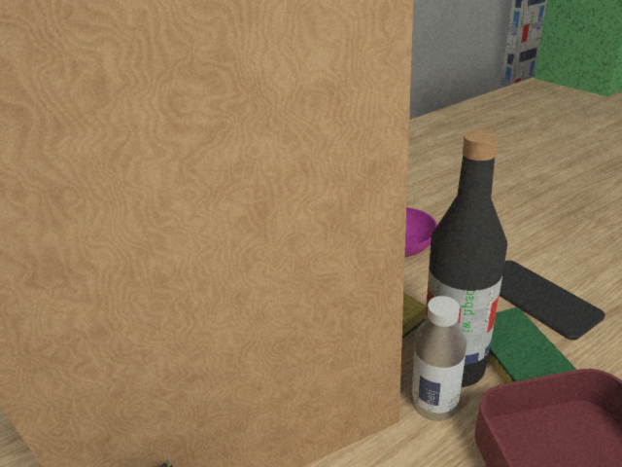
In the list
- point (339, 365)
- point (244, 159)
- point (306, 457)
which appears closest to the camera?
point (244, 159)

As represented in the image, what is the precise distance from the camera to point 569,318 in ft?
2.13

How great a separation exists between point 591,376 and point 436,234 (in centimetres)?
23.0

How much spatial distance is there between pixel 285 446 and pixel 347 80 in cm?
35.5

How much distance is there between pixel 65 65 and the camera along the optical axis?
0.25 meters

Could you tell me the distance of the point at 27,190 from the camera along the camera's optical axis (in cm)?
27.3

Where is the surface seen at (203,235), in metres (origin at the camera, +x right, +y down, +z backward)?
(-0.072, 0.002, -0.333)

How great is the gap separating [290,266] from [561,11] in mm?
1313

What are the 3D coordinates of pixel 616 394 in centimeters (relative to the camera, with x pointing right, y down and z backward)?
(32.2, 16.9, -52.1)

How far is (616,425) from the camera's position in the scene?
1.725 feet

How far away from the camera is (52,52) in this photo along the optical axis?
246mm

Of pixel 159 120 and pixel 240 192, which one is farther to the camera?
pixel 240 192

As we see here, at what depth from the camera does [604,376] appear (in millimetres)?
523

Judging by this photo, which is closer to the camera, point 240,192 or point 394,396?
point 240,192

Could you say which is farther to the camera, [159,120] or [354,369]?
[354,369]

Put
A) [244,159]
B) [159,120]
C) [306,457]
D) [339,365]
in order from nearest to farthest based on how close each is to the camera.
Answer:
[159,120]
[244,159]
[339,365]
[306,457]

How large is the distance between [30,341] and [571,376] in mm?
511

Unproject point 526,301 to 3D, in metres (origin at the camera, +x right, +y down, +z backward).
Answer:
(0.297, 0.093, -0.683)

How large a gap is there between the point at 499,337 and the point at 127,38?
1.753 feet

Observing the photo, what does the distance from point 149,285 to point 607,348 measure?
56.4 centimetres

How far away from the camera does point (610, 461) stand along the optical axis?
49.4 centimetres

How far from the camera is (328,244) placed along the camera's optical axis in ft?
1.25

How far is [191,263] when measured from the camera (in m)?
0.34
